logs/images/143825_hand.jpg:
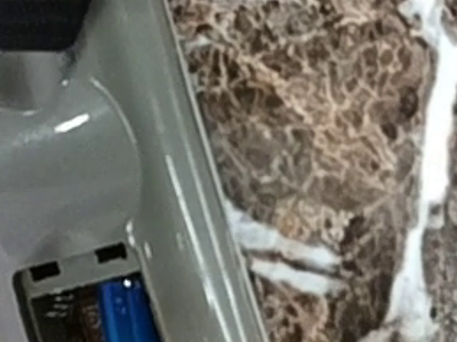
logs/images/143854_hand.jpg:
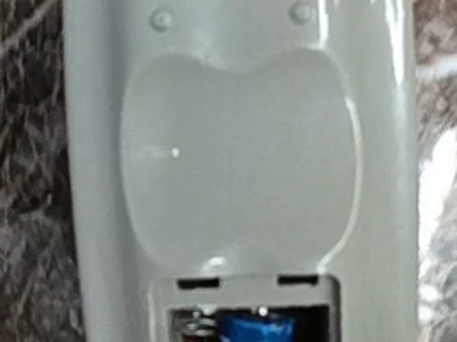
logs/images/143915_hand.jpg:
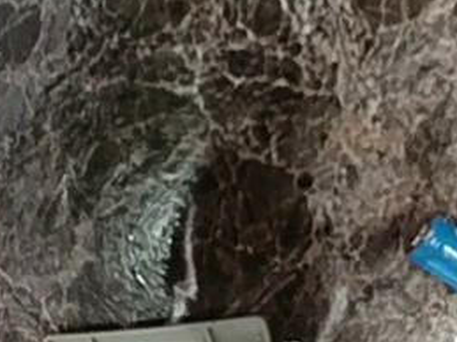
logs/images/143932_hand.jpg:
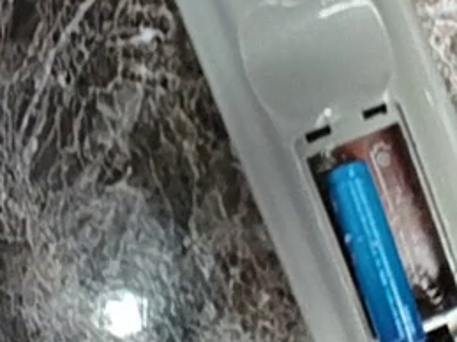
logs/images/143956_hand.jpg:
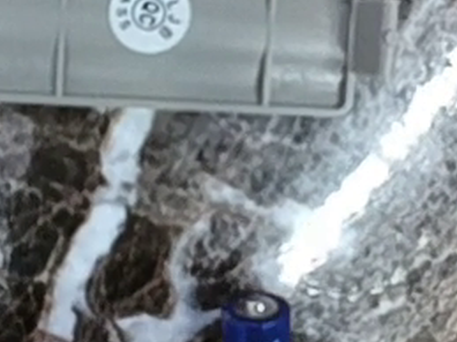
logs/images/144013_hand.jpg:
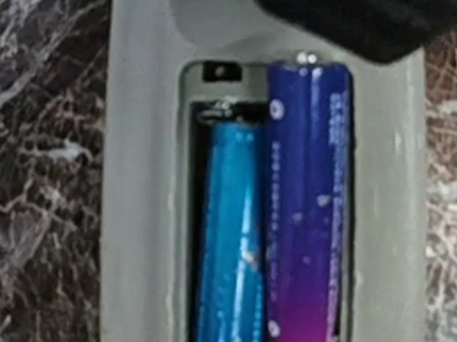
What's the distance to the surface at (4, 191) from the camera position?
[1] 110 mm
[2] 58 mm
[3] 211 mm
1
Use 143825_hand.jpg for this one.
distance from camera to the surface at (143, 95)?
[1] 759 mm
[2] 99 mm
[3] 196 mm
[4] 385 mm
2
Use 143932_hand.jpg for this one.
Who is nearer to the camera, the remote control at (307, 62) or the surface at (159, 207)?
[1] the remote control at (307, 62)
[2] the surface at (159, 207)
1
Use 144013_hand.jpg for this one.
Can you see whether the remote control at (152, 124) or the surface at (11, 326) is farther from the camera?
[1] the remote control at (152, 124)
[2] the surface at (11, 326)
2
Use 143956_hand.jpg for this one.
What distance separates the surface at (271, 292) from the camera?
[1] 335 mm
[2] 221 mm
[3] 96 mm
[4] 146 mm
3
